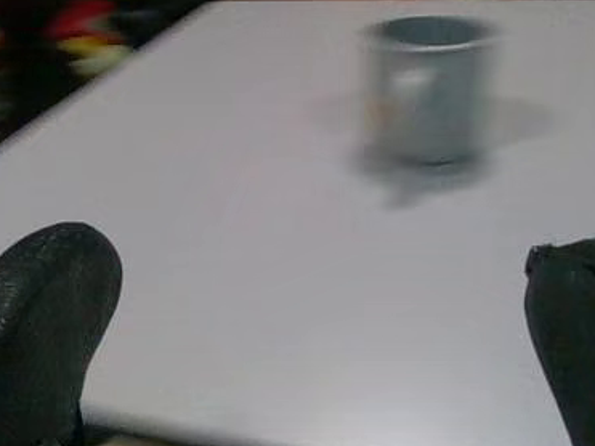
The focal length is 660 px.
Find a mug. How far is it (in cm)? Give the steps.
Position in the image: (430, 58)
Opposite edges: (368, 89), (485, 89)
Span in pixels = 485 - 368 = 117 px
Physical span: about 7.2 cm
Depth = focal length * physical span / span in pixels = 660 * 7.2 / 117 = 40.6 cm
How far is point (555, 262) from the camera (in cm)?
9.3
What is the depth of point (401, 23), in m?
0.447
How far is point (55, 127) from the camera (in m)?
0.548
